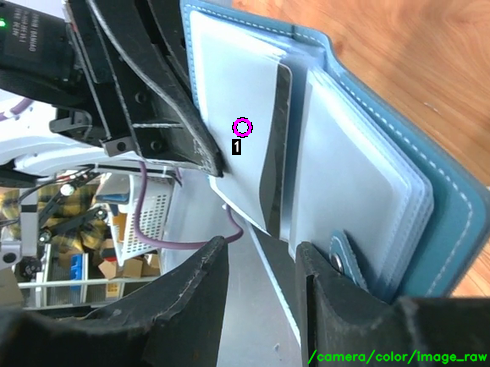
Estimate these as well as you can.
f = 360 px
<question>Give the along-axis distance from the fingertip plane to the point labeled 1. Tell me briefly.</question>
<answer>1.7 inches more.</answer>
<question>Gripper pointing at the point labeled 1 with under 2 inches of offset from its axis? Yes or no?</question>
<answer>yes</answer>
